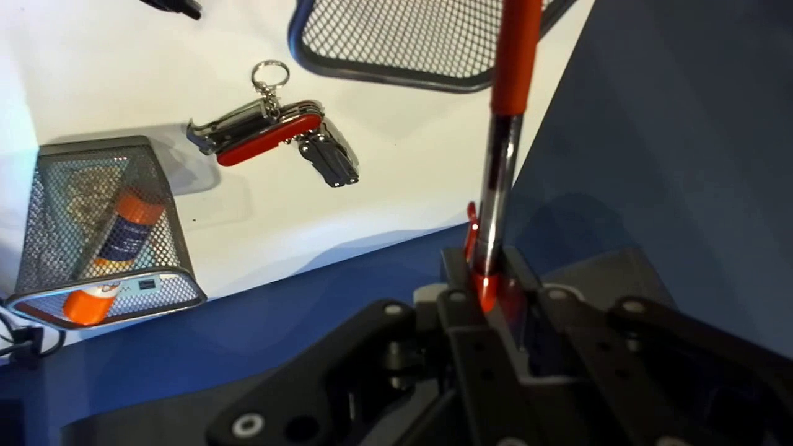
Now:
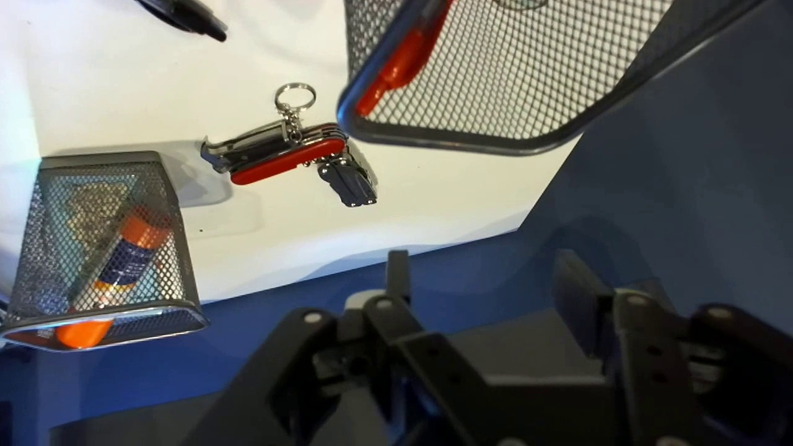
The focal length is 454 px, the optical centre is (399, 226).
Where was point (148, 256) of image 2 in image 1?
[144, 232]
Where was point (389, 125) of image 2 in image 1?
[338, 59]
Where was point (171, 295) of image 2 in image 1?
[166, 263]
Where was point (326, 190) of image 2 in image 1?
[310, 172]
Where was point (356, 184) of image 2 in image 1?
[337, 161]
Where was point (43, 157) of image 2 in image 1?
[41, 145]
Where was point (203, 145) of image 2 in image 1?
[188, 127]
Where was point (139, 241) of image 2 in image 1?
[134, 217]
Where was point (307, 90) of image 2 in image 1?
[281, 67]
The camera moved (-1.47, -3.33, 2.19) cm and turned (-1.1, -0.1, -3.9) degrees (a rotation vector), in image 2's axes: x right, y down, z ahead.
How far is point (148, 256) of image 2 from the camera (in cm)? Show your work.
Same point in image 1: (144, 232)
Lens distortion: small
With the camera's turn undone = (144, 232) rotated by (1.1, 0.1, 3.9) degrees = (145, 206)
Parallax in y = 206 - 256 = -50 px
Pixels from centre = 206 - 226 = -20 px
Depth = (focal length * move down - pixels from centre * move ahead) / parallax = (454 * (-3.33) - (-20) * 2.19) / (-50) = (-1511.82 - (-43.8)) / (-50) = -1468.02 / (-50) = 29.4 cm
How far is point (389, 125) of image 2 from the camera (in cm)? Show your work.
Same point in image 1: (338, 59)
Lens distortion: small
With the camera's turn undone = (338, 59) rotated by (1.1, 0.1, 3.9) degrees = (350, 45)
Parallax in y = 45 - 125 = -80 px
Pixels from centre = 45 - 226 = -181 px
Depth = (focal length * move down - pixels from centre * move ahead) / parallax = (454 * (-3.33) - (-181) * 2.19) / (-80) = (-1511.82 - (-396.39)) / (-80) = -1115.43 / (-80) = 13.9 cm
